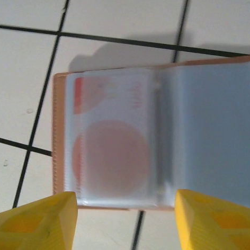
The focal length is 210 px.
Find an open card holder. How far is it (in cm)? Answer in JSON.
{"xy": [163, 133], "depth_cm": 14.6}
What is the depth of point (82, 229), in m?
0.155
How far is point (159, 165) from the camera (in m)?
0.144
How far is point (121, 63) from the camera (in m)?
0.164
